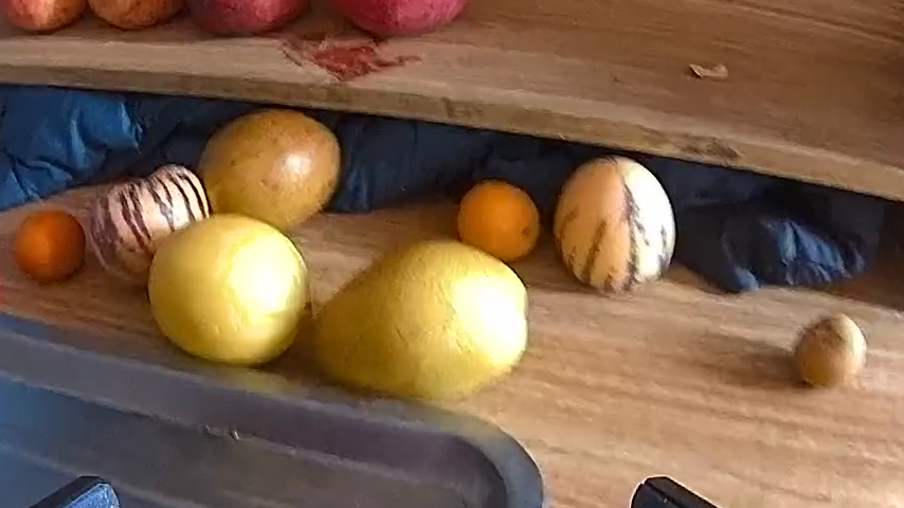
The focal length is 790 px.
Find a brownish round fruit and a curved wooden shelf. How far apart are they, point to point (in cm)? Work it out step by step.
Brownish round fruit: pixel (273, 168), depth ≈ 33.0 cm
Curved wooden shelf: pixel (631, 73), depth ≈ 32.6 cm
Offset across the image ≈ 16.1 cm
Depth offset = 33.0 - 32.6 = 0.4 cm
Distance = sqrt(offset across the image^2 + depth offset^2) = sqrt(16.1^2 + 0.4^2) = 16.1 cm
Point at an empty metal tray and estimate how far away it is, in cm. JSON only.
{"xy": [197, 465], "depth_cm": 25.8}
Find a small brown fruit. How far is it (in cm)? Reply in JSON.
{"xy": [829, 350], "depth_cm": 25.5}
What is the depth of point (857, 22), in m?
0.318
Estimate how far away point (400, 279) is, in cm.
25.8
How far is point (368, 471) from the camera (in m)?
0.252
